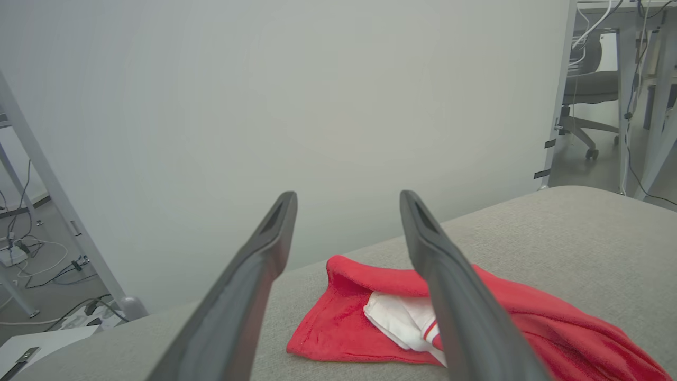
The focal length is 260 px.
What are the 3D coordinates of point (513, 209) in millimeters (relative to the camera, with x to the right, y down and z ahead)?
(352, 55, 514)

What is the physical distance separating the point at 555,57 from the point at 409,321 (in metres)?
0.77

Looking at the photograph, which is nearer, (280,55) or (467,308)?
(467,308)

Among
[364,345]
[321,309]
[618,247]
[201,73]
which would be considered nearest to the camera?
[364,345]

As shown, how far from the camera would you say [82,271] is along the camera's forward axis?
1.18 meters

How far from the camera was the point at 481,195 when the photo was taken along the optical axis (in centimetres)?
74.2

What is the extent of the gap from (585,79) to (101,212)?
6.868 feet

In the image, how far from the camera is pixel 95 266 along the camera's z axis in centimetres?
55.1

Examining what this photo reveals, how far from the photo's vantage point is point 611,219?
43.2cm

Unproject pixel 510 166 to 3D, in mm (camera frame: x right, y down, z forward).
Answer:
(494, -43, 735)

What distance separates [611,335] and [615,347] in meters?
0.01

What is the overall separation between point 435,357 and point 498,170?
633mm

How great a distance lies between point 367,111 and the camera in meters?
0.57

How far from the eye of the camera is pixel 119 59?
0.43m

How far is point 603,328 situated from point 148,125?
2.240 ft

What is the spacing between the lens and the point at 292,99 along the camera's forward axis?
52.6 cm

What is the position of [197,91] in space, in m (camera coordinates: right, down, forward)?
(-0.265, -0.170, 0.480)

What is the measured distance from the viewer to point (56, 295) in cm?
103.1

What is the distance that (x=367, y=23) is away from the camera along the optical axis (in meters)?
0.51

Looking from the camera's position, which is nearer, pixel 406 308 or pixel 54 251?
pixel 406 308

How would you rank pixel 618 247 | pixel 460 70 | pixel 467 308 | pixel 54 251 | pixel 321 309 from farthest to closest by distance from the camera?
1. pixel 54 251
2. pixel 460 70
3. pixel 618 247
4. pixel 321 309
5. pixel 467 308

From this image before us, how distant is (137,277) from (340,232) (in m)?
0.49

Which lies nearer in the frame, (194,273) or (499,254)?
(499,254)
